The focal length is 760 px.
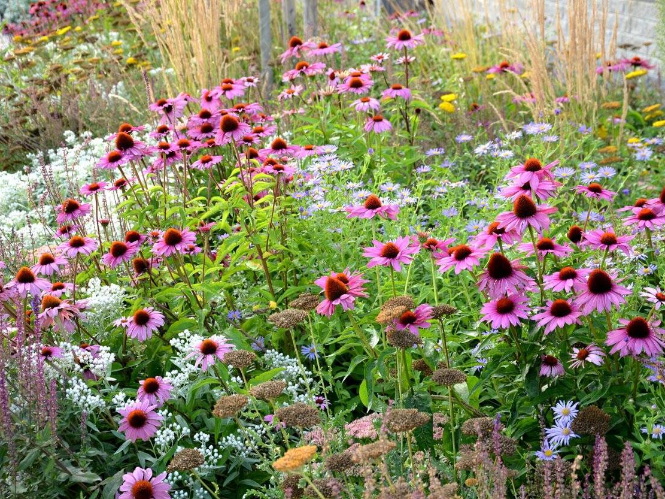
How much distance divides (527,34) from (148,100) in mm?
2582

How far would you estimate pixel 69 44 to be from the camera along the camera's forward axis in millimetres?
6856

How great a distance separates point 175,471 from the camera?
6.87 feet

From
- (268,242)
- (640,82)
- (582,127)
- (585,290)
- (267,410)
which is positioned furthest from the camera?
(640,82)

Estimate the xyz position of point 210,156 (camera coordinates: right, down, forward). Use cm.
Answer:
(-54, -42, 341)

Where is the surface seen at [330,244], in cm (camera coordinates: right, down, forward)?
(-1, -2, 306)

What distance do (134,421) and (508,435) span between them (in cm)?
105

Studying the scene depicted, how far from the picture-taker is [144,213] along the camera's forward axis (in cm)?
319

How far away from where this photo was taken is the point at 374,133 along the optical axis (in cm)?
410

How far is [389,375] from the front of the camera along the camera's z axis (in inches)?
89.5

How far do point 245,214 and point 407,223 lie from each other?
671 mm

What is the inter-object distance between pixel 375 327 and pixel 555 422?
0.74 m

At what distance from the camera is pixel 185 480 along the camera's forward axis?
7.29 ft

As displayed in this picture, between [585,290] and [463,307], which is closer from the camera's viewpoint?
[585,290]

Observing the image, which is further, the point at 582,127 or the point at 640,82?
the point at 640,82

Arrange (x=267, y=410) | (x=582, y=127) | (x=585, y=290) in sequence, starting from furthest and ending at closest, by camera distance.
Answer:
(x=582, y=127), (x=267, y=410), (x=585, y=290)

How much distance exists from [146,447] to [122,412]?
34 cm

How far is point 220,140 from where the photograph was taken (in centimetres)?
317

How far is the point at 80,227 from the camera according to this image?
10.3ft

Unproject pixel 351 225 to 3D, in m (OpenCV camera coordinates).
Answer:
(0.08, -0.10, 3.13)

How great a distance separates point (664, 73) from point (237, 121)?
3830 millimetres

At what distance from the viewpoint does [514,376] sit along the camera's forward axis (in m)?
2.26

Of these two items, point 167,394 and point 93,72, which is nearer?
point 167,394
